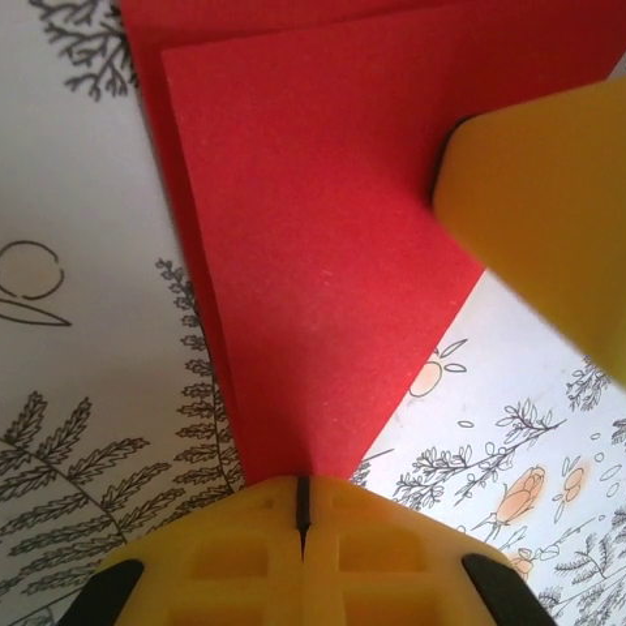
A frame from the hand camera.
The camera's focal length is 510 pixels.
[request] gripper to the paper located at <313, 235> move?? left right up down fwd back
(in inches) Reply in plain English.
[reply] 0.0 in to the right, 2.0 in up and 0.1 in forward in the gripper frame.
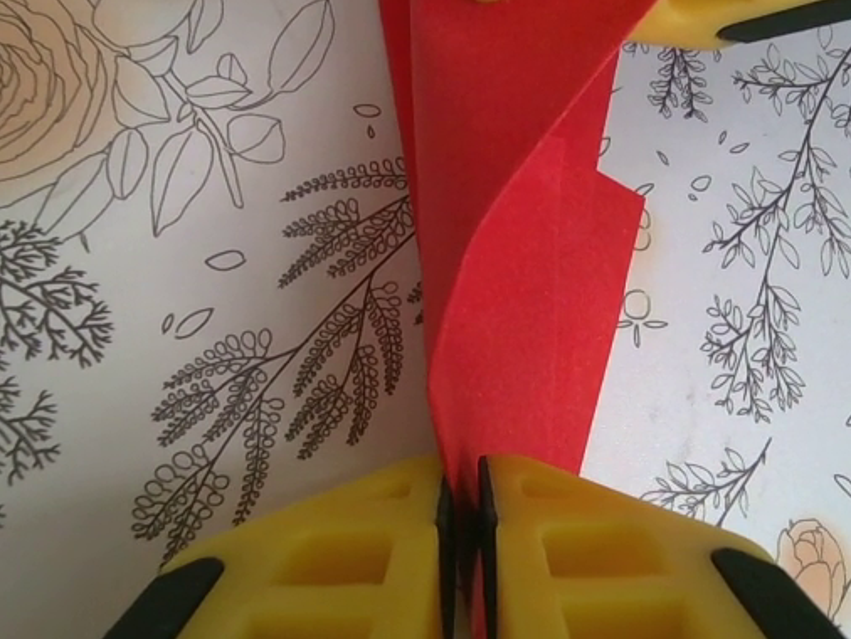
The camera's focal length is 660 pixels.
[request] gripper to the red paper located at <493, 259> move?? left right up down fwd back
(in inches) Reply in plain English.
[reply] 0.2 in to the right, 1.0 in up and 0.9 in forward in the gripper frame.
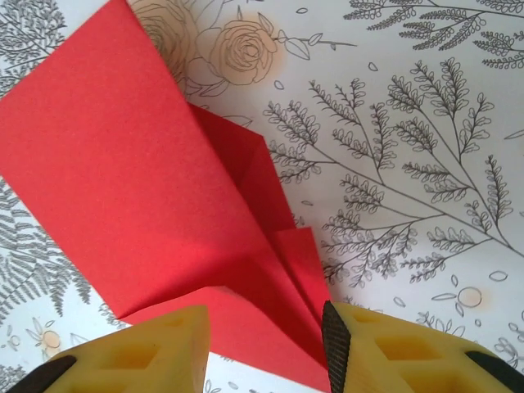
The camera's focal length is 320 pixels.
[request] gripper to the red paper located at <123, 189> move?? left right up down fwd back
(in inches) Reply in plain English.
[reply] 2.2 in to the left, 0.8 in up and 1.8 in forward in the gripper frame.
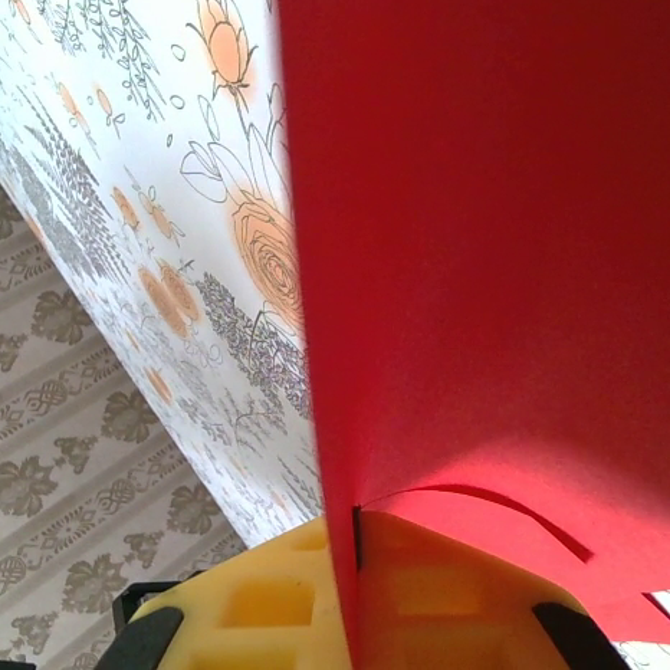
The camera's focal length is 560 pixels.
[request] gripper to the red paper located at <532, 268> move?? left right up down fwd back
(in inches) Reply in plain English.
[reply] 0.9 in to the right, 1.9 in up and 0.1 in back in the gripper frame.
